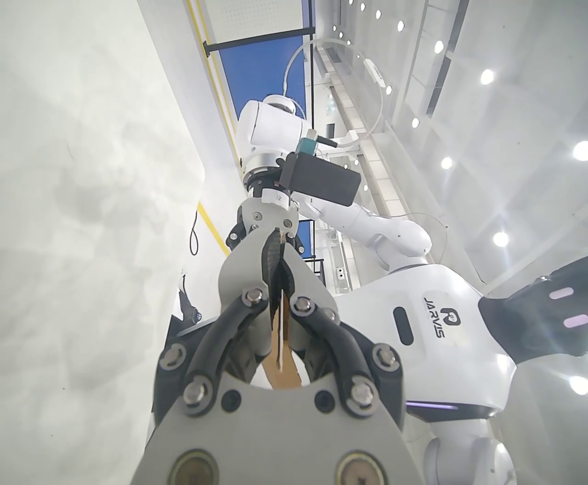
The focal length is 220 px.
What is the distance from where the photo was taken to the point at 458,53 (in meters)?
3.23

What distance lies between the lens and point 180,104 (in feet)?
5.62

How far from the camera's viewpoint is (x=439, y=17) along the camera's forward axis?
333.1 cm

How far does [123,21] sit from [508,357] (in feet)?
2.91

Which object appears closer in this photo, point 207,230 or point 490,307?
point 490,307

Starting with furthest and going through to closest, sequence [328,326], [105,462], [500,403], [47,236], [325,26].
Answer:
[325,26]
[500,403]
[105,462]
[47,236]
[328,326]

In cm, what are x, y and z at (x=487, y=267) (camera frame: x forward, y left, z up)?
(358.8, -354.1, -35.0)

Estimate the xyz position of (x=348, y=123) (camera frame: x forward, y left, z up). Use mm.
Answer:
(5760, -1802, 3275)

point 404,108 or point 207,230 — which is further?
point 404,108

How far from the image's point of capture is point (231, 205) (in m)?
2.85

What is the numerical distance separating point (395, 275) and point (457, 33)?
17.011ft

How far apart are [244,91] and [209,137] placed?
0.95 metres

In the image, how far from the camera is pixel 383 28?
462.0 centimetres

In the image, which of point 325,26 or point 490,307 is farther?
point 325,26

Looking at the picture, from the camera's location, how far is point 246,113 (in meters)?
0.29

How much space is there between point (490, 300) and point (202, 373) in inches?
22.81

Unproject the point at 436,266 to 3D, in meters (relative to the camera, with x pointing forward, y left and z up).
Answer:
(0.469, -0.339, -0.043)

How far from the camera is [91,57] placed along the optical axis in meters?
0.27

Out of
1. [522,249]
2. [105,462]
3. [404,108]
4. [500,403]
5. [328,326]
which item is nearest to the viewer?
[328,326]

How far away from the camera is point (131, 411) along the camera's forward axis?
303mm

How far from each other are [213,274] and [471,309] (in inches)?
78.97

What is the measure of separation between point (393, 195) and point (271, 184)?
5.94m

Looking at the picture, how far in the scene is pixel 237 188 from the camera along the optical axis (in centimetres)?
317.3
